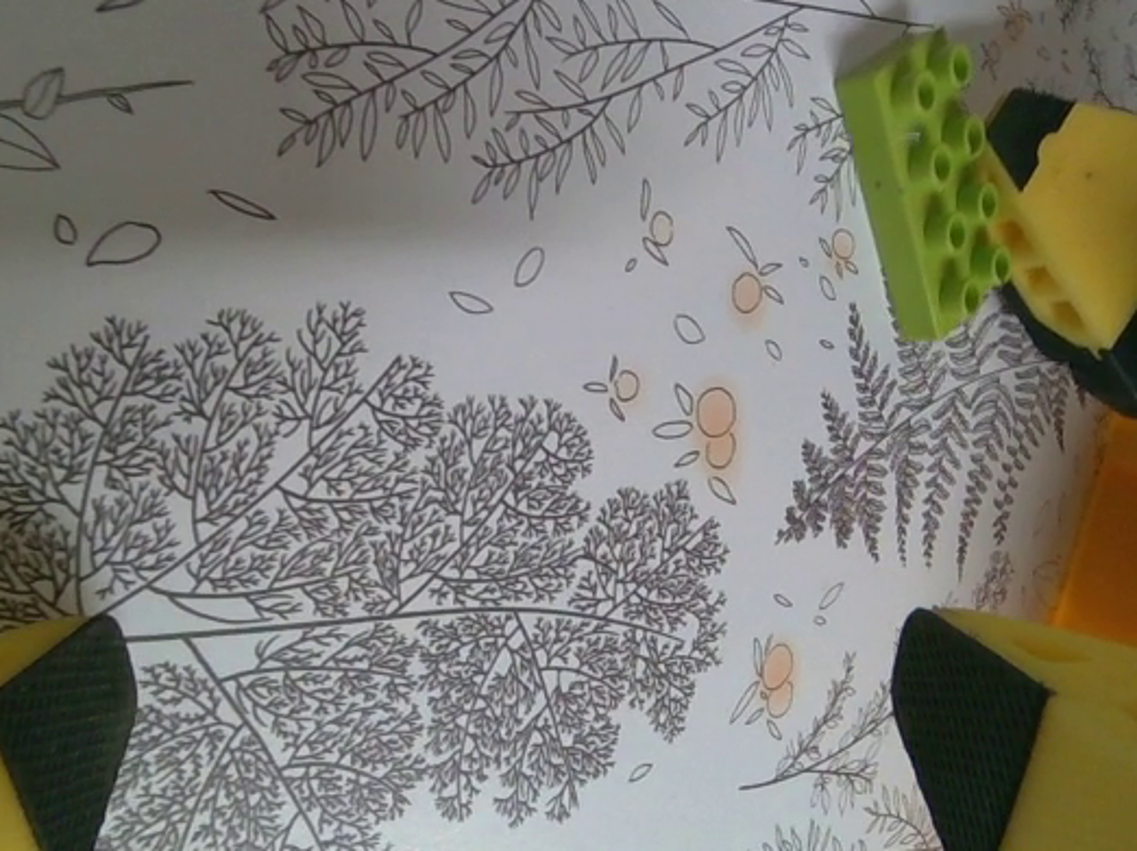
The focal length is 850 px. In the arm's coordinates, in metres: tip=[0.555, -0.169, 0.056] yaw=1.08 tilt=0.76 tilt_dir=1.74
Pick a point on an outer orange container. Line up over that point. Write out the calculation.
Outer orange container: at (1125, 586)
Where the gripper would land: (370, 583)
Error right in the image: about 0.241 m
Error up in the image: about -0.044 m
Image right, in the arm's axes = (cos(yaw), sin(yaw)) = (cos(1.08), sin(1.08)) = (0.471, 0.882)
Image up, in the arm's axes = (-sin(yaw), cos(yaw)) = (-0.882, 0.471)
Move = error right * image right + error up * image up = 0.241 * (0.471, 0.882) + (-0.044) * (-0.882, 0.471) = (0.152, 0.192) m
Target = tip + move = (0.555, -0.169) + (0.152, 0.192) = (0.707, 0.023) m
Length of the move = sqrt(0.152^2 + 0.192^2) = 0.245 m
Lined up to begin with (within 0.02 m)? 0.245 >= 0.02, so no
